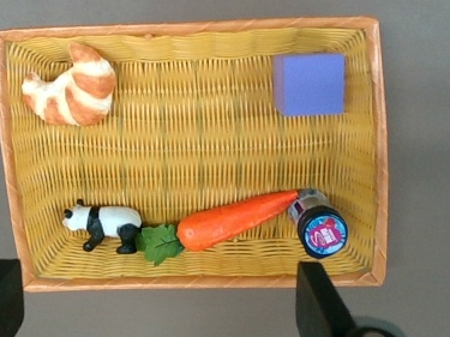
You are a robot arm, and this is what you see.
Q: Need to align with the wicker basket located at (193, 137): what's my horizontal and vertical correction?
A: 1.6 centimeters to the right, 0.1 centimeters up
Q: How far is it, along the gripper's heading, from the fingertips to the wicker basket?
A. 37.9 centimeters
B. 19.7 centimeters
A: A. 37.9 centimeters
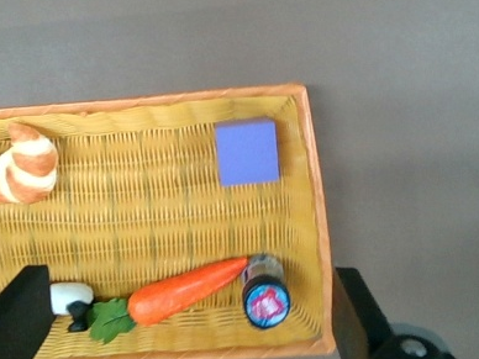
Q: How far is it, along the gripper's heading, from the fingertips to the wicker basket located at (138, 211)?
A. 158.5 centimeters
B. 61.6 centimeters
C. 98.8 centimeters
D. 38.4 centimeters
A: D. 38.4 centimeters
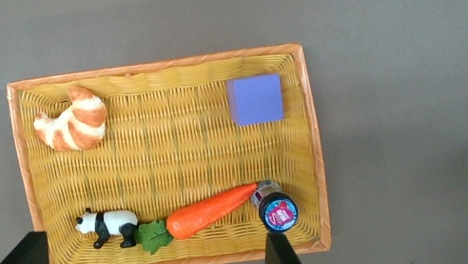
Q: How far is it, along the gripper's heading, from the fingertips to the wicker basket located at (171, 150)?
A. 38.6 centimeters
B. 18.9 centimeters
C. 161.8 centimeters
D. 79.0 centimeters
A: A. 38.6 centimeters
